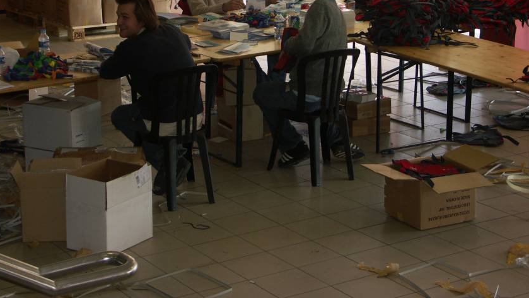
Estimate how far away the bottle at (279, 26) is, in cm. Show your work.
Endpoints: (279, 12), (279, 40)
Real size: about 19.4 cm
Size in the image = 40 - 12 = 28 px
Focal length: about 1270 px
Distance from the camera = focal length * real size / size in the image = 1270 * 19.4 / 28 = 879.9 cm
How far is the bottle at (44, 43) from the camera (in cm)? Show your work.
Endpoints: (44, 28), (43, 54)
Real size: about 16.8 cm
Size in the image = sqrt((44 - 43)^2 + (54 - 28)^2) = 26 px
Distance from the camera = focal length * real size / size in the image = 1270 * 16.8 / 26 = 820.6 cm
